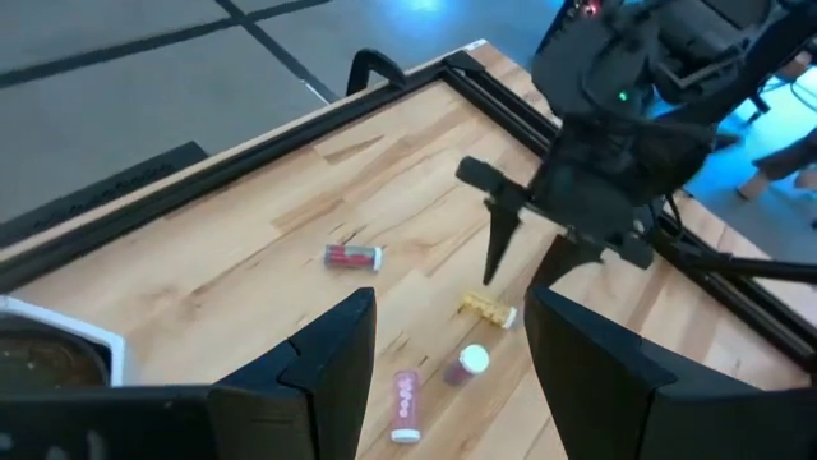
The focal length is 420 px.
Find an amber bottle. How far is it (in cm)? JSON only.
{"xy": [487, 308], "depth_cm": 49.8}
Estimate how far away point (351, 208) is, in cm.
52.5
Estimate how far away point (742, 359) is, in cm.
56.6
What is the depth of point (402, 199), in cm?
55.6
